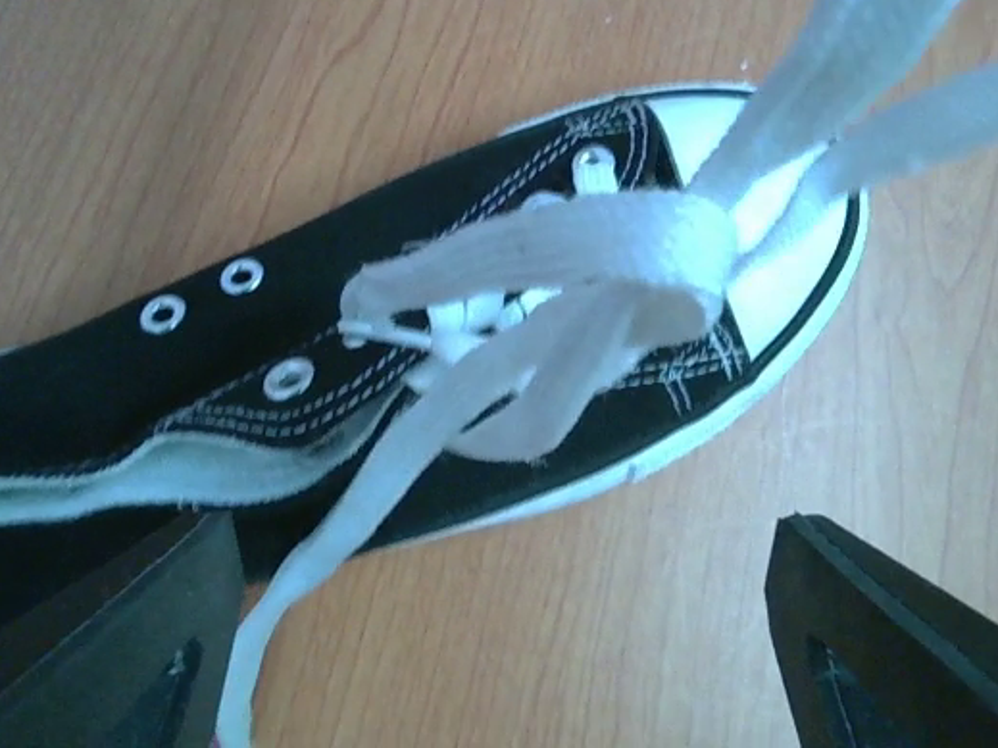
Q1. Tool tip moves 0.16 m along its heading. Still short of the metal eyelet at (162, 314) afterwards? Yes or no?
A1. No.

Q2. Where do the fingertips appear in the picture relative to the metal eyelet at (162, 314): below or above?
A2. Below.

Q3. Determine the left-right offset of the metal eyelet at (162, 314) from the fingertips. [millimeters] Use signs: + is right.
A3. -71

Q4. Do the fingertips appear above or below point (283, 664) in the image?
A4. Above.

